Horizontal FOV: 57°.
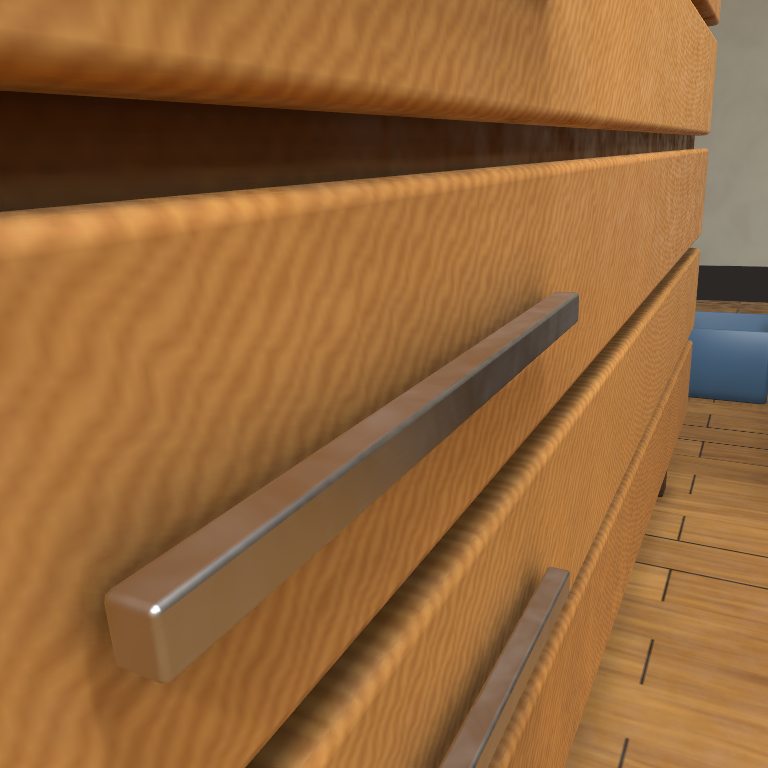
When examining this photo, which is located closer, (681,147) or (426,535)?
(426,535)

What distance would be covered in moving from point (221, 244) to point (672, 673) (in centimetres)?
138.2

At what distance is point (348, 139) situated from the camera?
0.35 m

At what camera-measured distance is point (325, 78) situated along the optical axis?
267 mm

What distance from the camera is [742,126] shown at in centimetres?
540.0

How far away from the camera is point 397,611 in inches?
16.25

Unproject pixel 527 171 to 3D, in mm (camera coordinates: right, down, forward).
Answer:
(102, -151, 501)

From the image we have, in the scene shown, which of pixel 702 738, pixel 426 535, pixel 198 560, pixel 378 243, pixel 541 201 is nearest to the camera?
pixel 198 560

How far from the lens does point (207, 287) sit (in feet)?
0.73

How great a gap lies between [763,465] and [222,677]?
7.448ft

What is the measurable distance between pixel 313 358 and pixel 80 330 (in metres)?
0.11

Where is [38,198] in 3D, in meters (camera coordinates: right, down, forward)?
(-0.101, -0.054, 0.206)

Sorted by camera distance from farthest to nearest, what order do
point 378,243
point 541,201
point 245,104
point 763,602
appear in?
1. point 763,602
2. point 541,201
3. point 378,243
4. point 245,104

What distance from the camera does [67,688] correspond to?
189mm

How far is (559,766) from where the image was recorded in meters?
0.81

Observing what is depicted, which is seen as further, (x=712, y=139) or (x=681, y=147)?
(x=712, y=139)

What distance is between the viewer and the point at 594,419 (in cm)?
79.5

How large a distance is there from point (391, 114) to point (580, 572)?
0.68 m

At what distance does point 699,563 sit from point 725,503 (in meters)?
0.35

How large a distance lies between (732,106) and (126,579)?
6.27 metres

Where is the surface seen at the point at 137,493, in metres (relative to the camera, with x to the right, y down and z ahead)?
(-0.071, 0.032, 0.204)

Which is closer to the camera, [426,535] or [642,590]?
[426,535]

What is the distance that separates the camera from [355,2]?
28.0cm
